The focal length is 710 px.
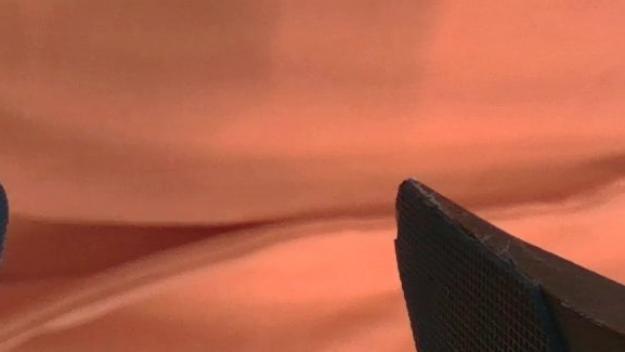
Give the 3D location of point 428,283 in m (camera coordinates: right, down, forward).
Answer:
(0.020, 0.019, 0.132)

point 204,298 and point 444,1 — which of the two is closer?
point 444,1

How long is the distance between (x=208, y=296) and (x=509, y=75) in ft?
0.386

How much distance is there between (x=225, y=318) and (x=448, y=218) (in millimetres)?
132

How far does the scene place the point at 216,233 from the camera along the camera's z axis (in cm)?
21.7

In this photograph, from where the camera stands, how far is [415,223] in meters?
0.138

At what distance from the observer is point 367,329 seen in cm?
27.2

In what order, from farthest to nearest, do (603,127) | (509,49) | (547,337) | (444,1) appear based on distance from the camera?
(603,127) → (509,49) → (444,1) → (547,337)

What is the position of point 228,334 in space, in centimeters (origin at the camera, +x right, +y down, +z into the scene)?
(-2.9, 5.3, 24.3)

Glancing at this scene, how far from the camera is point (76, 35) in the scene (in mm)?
161

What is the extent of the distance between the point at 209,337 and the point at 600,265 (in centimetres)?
16.5

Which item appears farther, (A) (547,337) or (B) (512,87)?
(B) (512,87)

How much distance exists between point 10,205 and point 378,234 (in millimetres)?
121

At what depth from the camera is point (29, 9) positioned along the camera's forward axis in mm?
153

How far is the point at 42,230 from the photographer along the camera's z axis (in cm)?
18.8

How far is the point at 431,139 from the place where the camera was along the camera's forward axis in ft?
0.757

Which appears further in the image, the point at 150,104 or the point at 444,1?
the point at 444,1

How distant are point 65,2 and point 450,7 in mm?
108

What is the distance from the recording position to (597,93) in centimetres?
25.1

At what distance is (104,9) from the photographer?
161 millimetres

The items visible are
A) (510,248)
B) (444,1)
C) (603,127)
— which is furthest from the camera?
(603,127)

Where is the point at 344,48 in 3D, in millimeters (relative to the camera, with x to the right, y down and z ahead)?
(8, -36, 197)

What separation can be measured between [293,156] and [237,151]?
18 millimetres
